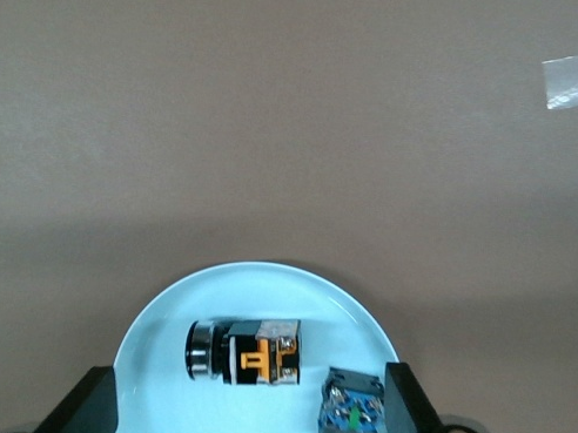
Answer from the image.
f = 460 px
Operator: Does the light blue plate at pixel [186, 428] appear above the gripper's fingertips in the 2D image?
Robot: no
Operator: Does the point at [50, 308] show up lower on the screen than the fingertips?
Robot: no
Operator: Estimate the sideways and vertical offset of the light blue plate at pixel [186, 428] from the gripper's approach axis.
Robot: 2.1 inches left, 3.8 inches down
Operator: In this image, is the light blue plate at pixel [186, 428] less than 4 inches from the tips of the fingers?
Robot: no
